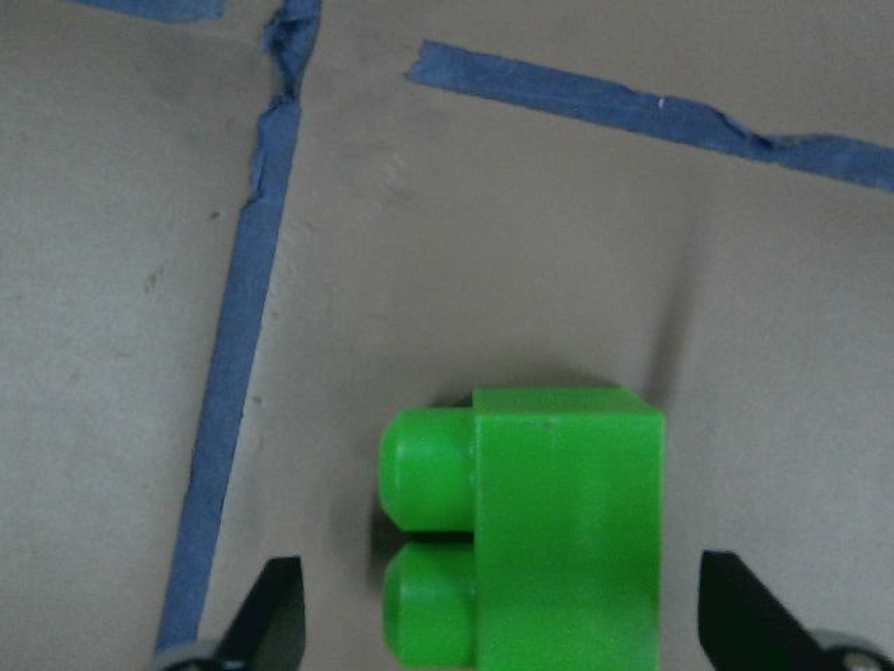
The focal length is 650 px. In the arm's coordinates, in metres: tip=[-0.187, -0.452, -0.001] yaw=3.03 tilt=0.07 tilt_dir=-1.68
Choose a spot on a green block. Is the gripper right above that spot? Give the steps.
Green block: at (548, 471)
Where the gripper would land: (497, 569)
Error right in the picture ~ 0.009 m
Error up in the picture ~ 0.031 m
Picture right, in the arm's axes = (cos(yaw), sin(yaw)) = (cos(3.03), sin(3.03)) = (-0.994, 0.111)
Picture up, in the arm's axes = (-sin(yaw), cos(yaw)) = (-0.111, -0.994)
Move = error right * picture right + error up * picture up = 0.009 * (-0.994, 0.111) + 0.031 * (-0.111, -0.994) = (-0.012, -0.030) m
New position = tip + move = (-0.187, -0.452) + (-0.012, -0.030) = (-0.199, -0.482) m
Length of the move = sqrt((-0.012)**2 + (-0.030)**2) = 0.032 m
Lined up (within 0.02 m)? 0.032 >= 0.02, so no
